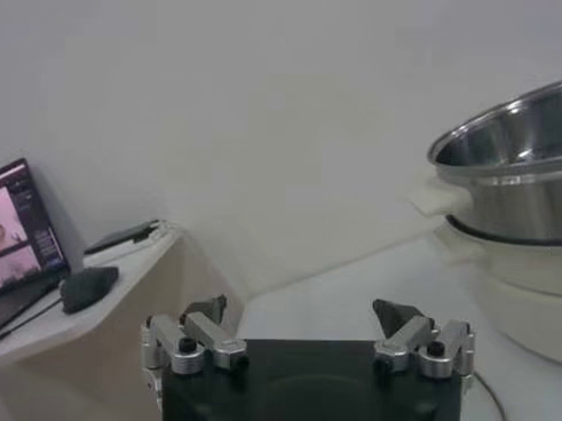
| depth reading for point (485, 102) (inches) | 26 |
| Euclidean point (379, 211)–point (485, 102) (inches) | 11 |
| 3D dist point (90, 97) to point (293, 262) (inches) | 20 |
